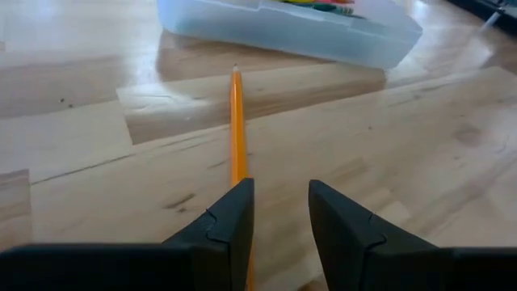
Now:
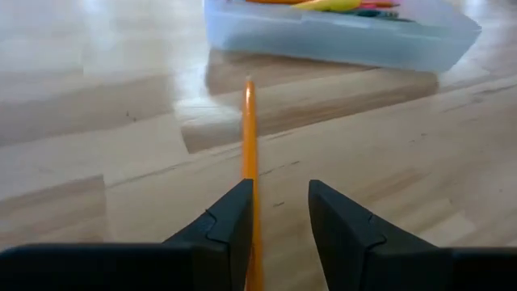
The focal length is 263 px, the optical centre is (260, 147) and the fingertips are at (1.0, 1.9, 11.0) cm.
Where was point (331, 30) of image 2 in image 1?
[287, 21]
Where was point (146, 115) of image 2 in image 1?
[85, 102]
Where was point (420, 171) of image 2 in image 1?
[365, 163]
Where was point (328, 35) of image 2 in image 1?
[285, 26]
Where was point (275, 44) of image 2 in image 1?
[232, 32]
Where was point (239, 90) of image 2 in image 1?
[194, 78]
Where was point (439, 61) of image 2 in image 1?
[386, 58]
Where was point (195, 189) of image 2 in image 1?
[140, 183]
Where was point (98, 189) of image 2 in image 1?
[21, 185]
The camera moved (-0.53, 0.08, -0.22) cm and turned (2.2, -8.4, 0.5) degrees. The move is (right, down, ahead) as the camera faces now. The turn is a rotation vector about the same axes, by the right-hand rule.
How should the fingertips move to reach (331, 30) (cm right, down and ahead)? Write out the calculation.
Same point in image 1: (287, 21)
Lens distortion: small
Without the rotation = (287, 21) rotated by (-2.2, 8.4, -0.5) degrees = (325, 30)
Shift in x = 325 - 331 = -6 px, too small to triangulate
Depth ≈ 19.4 cm
Right of the camera = (x - centre x) × depth / focal length = (331 - 260) × 19.4 / 263 = 5.2 cm
Down from the camera = (y - centre y) × depth / focal length = (30 - 147) × 19.4 / 263 = -8.6 cm
From the fingertips = (right, down, depth) - fingertips = (5.2, -8.6, 19.4) - (1.0, 1.9, 11.0) = (4.2, -10.5, 8.4) cm
Is that point where the fingertips would close? no
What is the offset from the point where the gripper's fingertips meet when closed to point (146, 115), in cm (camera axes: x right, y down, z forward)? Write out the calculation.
Same point in image 1: (85, 102)
Lens distortion: small, but the parallax is too slight for a reliable depth
Depth ≈ 15.2 cm
Right of the camera = (x - centre x) × depth / focal length = (146 - 260) × 15.2 / 263 = -6.6 cm
Down from the camera = (y - centre y) × depth / focal length = (115 - 147) × 15.2 / 263 = -1.8 cm
From the fingertips = (right, down, depth) - fingertips = (-6.6, -1.8, 15.2) - (1.0, 1.9, 11.0) = (-7.6, -3.7, 4.2) cm
Is that point where the fingertips would close? no
